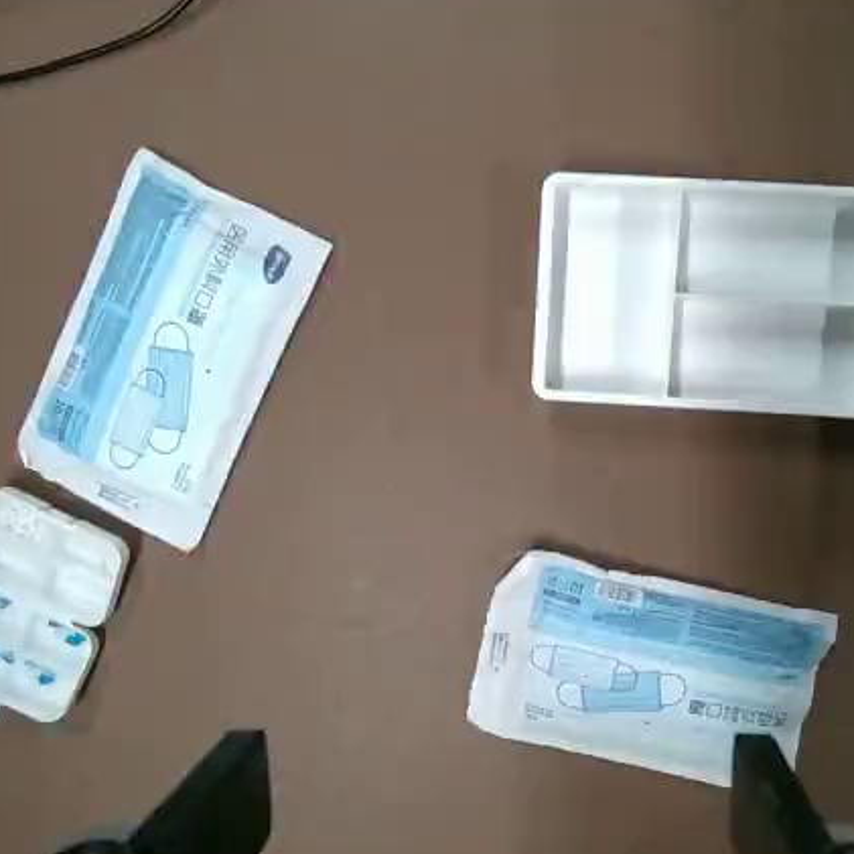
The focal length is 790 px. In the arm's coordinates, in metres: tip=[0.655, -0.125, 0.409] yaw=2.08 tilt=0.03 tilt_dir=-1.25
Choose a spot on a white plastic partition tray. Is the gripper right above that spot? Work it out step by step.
White plastic partition tray: at (690, 295)
Where the gripper would land: (562, 491)
Error right in the picture: about 0.087 m
Error up in the picture: about 0.135 m
Picture right, in the arm's axes = (cos(yaw), sin(yaw)) = (cos(2.08), sin(2.08)) = (-0.487, 0.873)
Picture up, in the arm's axes = (-sin(yaw), cos(yaw)) = (-0.873, -0.487)
Move = error right * picture right + error up * picture up = 0.087 * (-0.487, 0.873) + 0.135 * (-0.873, -0.487) = (-0.160, 0.010) m
Goal = tip + move = (0.655, -0.125) + (-0.160, 0.010) = (0.495, -0.115) m
Distance to move = sqrt((-0.160)^2 + 0.010^2) = 0.160 m
Lined up (within 0.02 m)? 0.160 >= 0.02, so no
